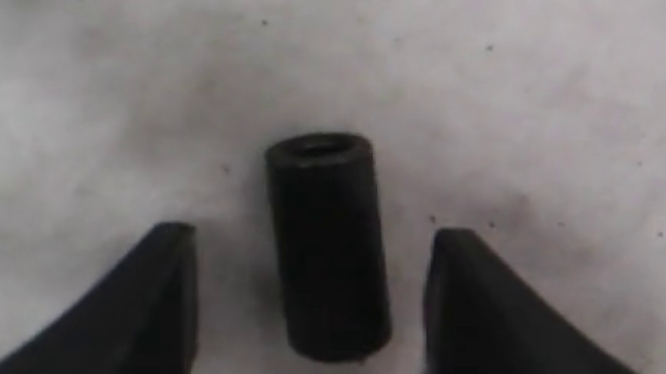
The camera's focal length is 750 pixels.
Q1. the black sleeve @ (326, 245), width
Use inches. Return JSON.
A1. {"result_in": 0.6}

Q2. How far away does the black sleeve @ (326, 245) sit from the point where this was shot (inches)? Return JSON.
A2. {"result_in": 4.5}

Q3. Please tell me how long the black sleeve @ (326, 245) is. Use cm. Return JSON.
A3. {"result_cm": 3.5}

